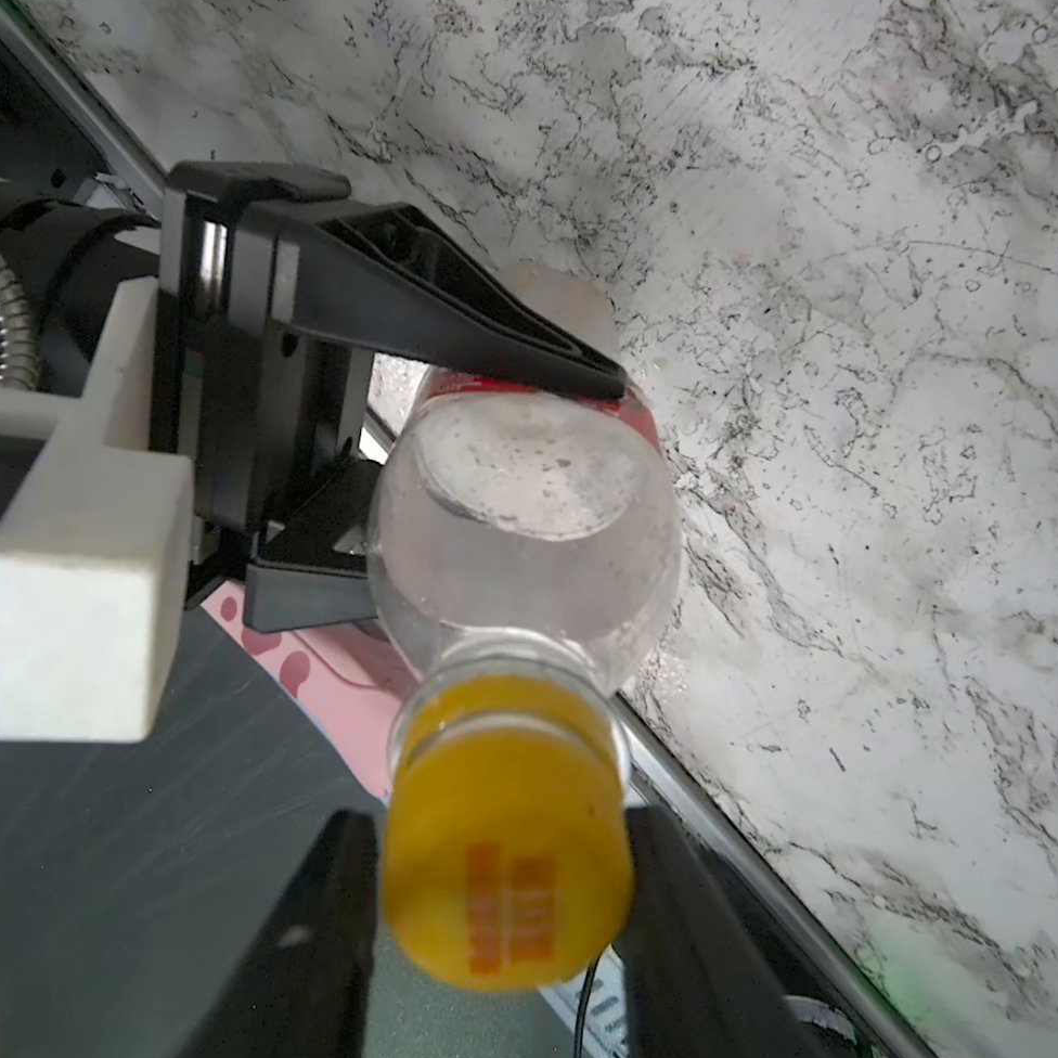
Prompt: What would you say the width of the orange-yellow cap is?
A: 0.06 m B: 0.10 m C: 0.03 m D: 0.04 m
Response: C

